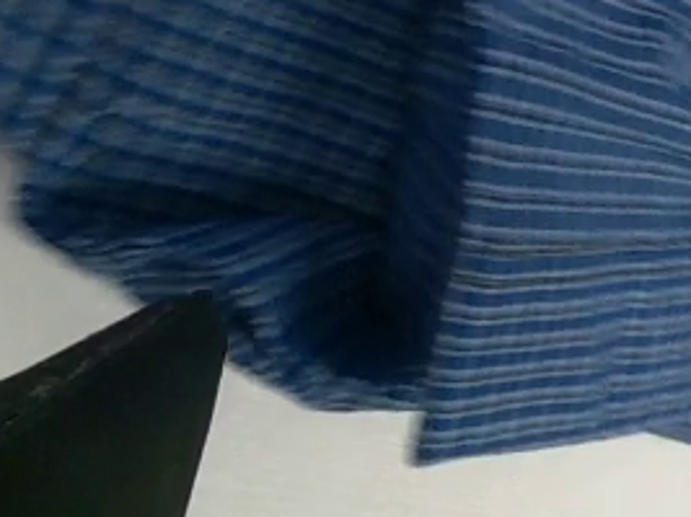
The camera sees the spot at x=645, y=445 at a depth of 34.8 centimeters.
The Euclidean distance from the spot at x=674, y=476 to the spot at x=322, y=414 measures 14.7 centimeters.
The distance from the camera to the spot at x=674, y=476 comes out to 36.1 centimeters.
The spot at x=381, y=37 sits 23.7 centimeters from the camera.
Of the spot at x=322, y=414 and the spot at x=627, y=146, the lower depth value goes to the spot at x=627, y=146.
The estimated depth of the spot at x=581, y=218 from the camera is 24.7 centimeters.
